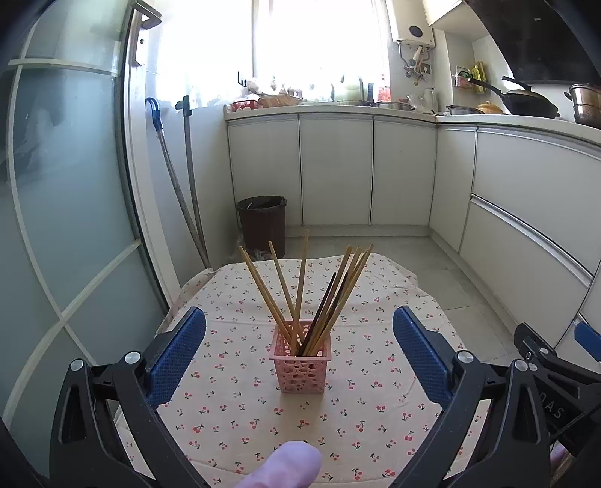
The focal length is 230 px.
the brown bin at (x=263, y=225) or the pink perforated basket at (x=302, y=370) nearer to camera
The pink perforated basket.
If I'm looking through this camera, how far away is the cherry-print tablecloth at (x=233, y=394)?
29.8 cm.
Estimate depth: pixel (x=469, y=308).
74.9 cm.
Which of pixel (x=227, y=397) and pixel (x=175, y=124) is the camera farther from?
Pixel (x=175, y=124).
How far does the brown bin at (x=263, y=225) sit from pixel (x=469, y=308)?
99.9 cm.
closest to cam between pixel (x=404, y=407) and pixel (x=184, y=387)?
Pixel (x=404, y=407).
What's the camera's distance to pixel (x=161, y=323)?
43.4 cm.
